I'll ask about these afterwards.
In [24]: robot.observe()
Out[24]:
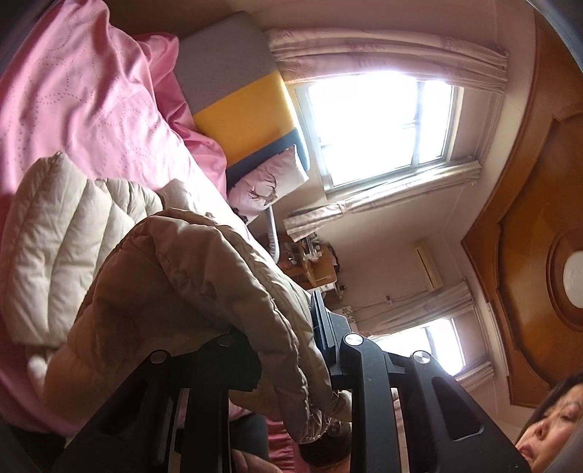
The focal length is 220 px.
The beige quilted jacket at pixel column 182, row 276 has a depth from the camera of 8.8 cm.
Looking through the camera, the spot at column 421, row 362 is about 6.4 cm away.
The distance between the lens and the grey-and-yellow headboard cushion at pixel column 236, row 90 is 86.8 cm.
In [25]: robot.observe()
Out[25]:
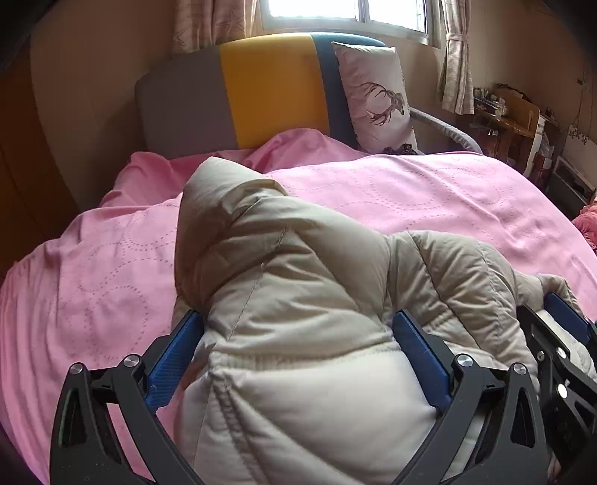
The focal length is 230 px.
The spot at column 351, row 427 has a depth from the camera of 6.5 cm.
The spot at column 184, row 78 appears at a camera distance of 62.5 cm.
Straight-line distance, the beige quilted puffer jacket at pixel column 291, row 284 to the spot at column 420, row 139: 133.9 cm.
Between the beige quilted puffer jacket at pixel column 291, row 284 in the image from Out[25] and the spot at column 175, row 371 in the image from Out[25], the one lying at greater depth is the beige quilted puffer jacket at pixel column 291, row 284 in the image from Out[25].
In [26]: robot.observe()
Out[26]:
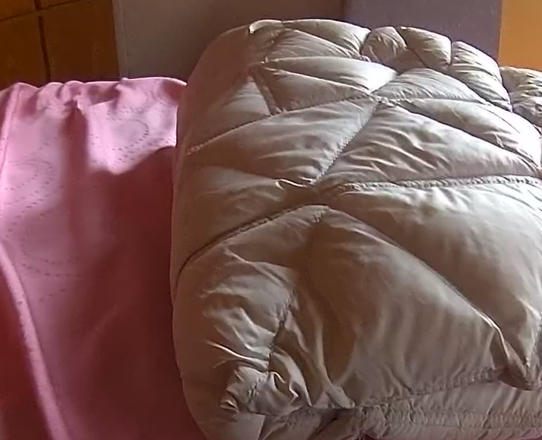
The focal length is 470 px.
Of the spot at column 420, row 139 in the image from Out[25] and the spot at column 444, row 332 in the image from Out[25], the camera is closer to the spot at column 444, row 332 in the image from Out[25].
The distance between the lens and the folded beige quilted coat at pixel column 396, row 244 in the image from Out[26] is 17.2 cm.
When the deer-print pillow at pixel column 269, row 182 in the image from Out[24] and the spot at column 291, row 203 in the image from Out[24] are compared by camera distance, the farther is the spot at column 291, row 203 in the image from Out[24].
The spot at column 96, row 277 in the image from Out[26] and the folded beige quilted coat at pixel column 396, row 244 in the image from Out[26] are 23.3 cm apart.
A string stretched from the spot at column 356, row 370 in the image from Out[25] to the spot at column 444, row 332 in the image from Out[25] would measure 7.3 cm.
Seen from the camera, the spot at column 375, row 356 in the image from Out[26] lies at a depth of 15.4 cm.
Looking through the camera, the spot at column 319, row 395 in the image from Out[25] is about 7.8 cm away.
